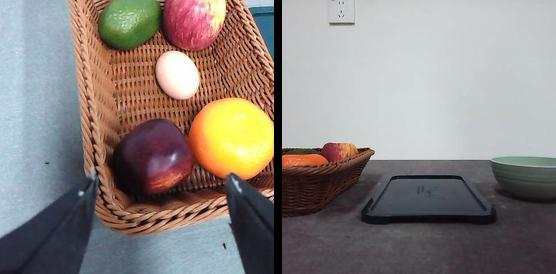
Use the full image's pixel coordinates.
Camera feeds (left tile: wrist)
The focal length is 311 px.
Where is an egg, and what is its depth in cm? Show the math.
Position in the image: (176, 76)
Opposite edges: (177, 51), (177, 99)
Size in pixels = 99 - 51 = 48 px
Actual size: about 5.2 cm
Distance = focal length * actual size / size in pixels = 311 * 5.2 / 48 = 33.7 cm
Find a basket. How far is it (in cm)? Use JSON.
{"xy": [97, 117], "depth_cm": 26.5}
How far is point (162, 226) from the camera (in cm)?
22.2
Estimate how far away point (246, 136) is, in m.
0.264
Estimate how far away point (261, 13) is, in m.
0.443
